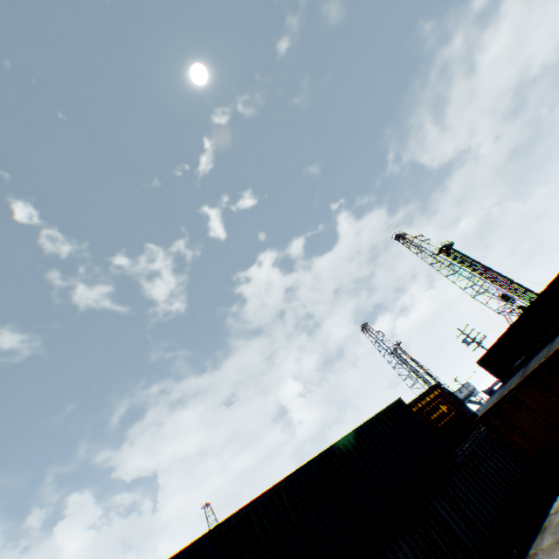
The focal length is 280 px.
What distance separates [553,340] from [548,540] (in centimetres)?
673

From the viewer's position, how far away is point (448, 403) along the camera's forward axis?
55.9 feet

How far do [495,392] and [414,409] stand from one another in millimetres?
6864

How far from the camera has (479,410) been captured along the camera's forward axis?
47656 mm

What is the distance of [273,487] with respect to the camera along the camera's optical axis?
32.2 ft

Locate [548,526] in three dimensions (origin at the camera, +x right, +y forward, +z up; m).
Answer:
(9.54, 9.89, -8.73)

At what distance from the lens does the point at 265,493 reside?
964cm

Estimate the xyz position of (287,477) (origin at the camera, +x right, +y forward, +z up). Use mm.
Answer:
(302, 10156, -7189)

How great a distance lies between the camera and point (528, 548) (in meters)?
9.67

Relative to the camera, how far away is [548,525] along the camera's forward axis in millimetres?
9977

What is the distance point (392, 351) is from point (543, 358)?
241ft

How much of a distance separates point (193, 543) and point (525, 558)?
11.0 metres

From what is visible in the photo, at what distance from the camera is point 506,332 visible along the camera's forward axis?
22.6 meters

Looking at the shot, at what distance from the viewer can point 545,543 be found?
9.20 metres

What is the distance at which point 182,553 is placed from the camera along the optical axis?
8.15 metres

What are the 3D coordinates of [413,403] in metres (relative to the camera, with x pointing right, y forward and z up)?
(7.98, 16.64, -7.36)
